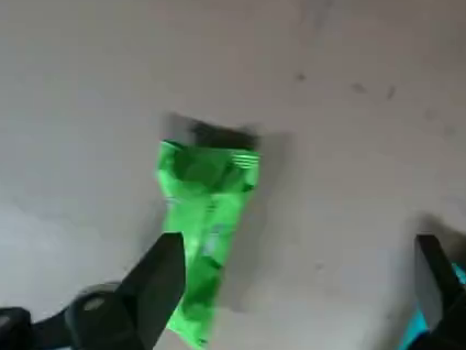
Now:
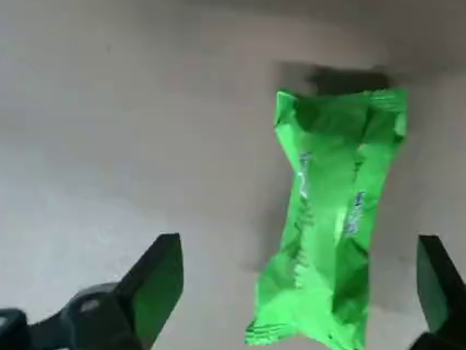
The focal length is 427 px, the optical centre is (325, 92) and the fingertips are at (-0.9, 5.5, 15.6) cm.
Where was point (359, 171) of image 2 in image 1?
[213, 211]
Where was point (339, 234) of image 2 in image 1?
[192, 256]
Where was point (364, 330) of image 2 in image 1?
[211, 325]
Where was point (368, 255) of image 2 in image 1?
[221, 269]
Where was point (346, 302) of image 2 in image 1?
[193, 304]
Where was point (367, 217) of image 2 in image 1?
[224, 241]
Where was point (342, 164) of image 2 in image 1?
[197, 208]
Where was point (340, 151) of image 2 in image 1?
[198, 197]
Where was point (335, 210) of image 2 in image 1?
[189, 240]
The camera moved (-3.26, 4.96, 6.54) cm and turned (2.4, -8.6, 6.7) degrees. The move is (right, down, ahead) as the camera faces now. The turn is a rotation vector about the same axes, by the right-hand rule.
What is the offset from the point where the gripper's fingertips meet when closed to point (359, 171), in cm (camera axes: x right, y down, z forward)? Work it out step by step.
Same point in image 1: (213, 211)
Lens distortion: small
Corrected for the turn = (213, 211) rotated by (-2.4, 8.6, -6.7) degrees = (294, 236)
Shift in x = 294 − 359 = -65 px
Pixels from centre = 294 − 325 = -31 px
Depth = (focal length × move right − pixels from centre × move ahead) ÷ shift = (427 × (-3.26) − (-31) × 6.54) ÷ (-65) = (-1392.02 − (-202.74)) ÷ (-65) = -1189.28 ÷ (-65) = 18.3 cm
Right of the camera = (x − centre x) × depth ÷ focal length = (359 − 325) × 18.3 ÷ 427 = 1.5 cm
Down from the camera = (y − centre y) × depth ÷ focal length = (171 − 92) × 18.3 ÷ 427 = 3.4 cm
Offset = (right, down, depth) − fingertips = (1.5, 3.4, 18.3) − (-0.9, 5.5, 15.6) = (2.4, -2.1, 2.7) cm
Would the fingertips close on that exact spot? no
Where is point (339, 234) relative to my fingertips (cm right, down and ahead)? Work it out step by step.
Same point in image 1: (192, 256)
Lens distortion: small
Corrected for the turn = (192, 256) rotated by (-2.4, 8.6, -6.7) degrees = (278, 282)
Shift in x = 278 − 339 = -61 px
Pixels from centre = 278 − 325 = -47 px
Depth = (focal length × move right − pixels from centre × move ahead) ÷ shift = (427 × (-3.26) − (-47) × 6.54) ÷ (-61) = (-1392.02 − (-307.38)) ÷ (-61) = -1084.64 ÷ (-61) = 17.8 cm
Right of the camera = (x − centre x) × depth ÷ focal length = (339 − 325) × 17.8 ÷ 427 = 0.6 cm
Down from the camera = (y − centre y) × depth ÷ focal length = (234 − 92) × 17.8 ÷ 427 = 5.9 cm
Offset = (right, down, depth) − fingertips = (0.6, 5.9, 17.8) − (-0.9, 5.5, 15.6) = (1.5, 0.4, 2.2) cm
Would the fingertips close on that exact spot? no
